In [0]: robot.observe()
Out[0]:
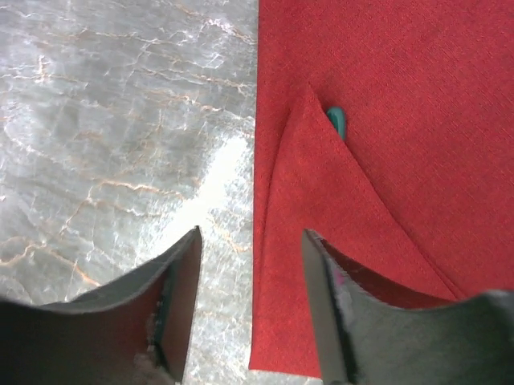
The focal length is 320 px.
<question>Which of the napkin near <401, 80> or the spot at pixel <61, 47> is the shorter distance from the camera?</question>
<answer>The napkin near <401, 80>.</answer>
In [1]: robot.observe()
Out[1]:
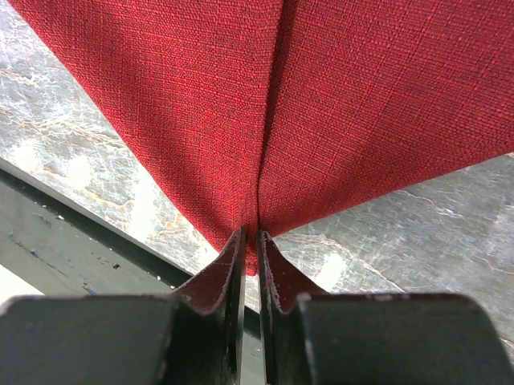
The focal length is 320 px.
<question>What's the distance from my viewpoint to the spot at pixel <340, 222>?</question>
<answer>142 mm.</answer>
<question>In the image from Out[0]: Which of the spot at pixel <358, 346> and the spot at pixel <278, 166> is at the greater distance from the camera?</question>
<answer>The spot at pixel <278, 166>.</answer>
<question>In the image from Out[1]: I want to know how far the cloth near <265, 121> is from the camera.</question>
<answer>121 mm.</answer>
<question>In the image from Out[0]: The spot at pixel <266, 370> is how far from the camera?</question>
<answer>260 mm.</answer>
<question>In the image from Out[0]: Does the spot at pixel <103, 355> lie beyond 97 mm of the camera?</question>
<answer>No.</answer>
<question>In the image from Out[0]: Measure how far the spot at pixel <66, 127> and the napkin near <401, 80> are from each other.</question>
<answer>272 mm.</answer>
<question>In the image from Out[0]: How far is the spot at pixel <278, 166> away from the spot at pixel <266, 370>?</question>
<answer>170 mm.</answer>
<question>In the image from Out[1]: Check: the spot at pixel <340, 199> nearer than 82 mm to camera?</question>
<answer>No.</answer>
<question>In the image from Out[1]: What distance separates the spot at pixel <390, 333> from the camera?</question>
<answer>32 mm.</answer>
